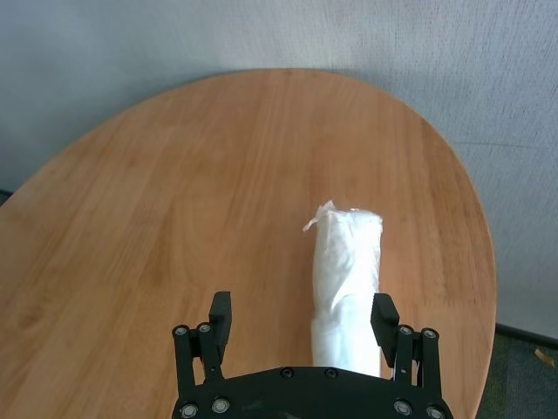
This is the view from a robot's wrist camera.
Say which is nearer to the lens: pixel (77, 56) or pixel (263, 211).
pixel (263, 211)
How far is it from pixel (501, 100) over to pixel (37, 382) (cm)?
56.4 centimetres
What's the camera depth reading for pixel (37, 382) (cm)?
29.5 centimetres
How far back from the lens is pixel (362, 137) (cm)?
36.8 centimetres
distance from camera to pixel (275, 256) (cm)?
30.8 centimetres
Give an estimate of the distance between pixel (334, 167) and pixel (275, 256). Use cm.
11.4 centimetres
